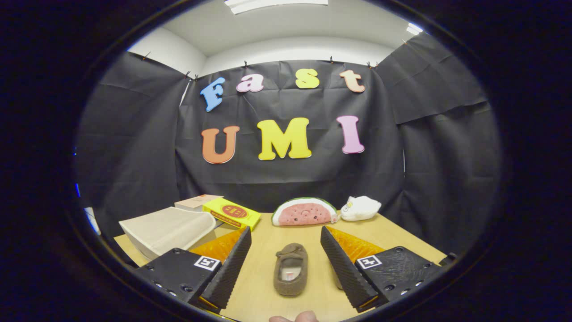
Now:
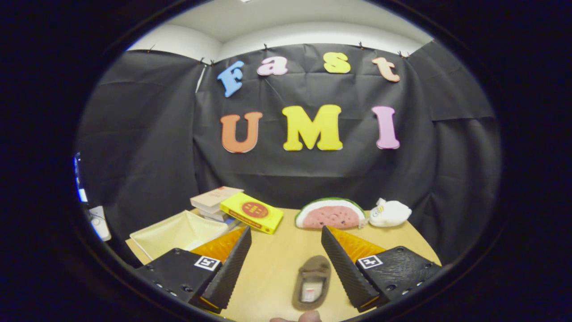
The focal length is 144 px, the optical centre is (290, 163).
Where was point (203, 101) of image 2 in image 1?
[186, 114]
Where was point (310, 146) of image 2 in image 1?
[282, 156]
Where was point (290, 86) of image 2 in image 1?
[264, 102]
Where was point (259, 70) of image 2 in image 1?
[238, 87]
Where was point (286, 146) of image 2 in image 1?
[260, 156]
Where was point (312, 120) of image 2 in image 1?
[283, 132]
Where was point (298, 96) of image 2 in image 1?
[271, 111]
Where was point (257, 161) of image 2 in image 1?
[235, 170]
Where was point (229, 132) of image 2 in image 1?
[209, 144]
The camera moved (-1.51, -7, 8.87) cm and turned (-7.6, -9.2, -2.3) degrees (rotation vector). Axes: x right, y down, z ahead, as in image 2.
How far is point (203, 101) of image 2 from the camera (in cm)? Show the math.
In image 1: (186, 114)
Lens distortion: too large to triangulate
Depth ~ 93.8 cm
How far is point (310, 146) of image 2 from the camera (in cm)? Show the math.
In image 1: (282, 156)
Lens distortion: small
Corrected for the turn = (282, 156) rotated by (7.6, 9.2, 2.3) degrees = (306, 137)
Parallax in y = 137 - 146 = -9 px, too small to triangulate
Depth ~ 83.6 cm
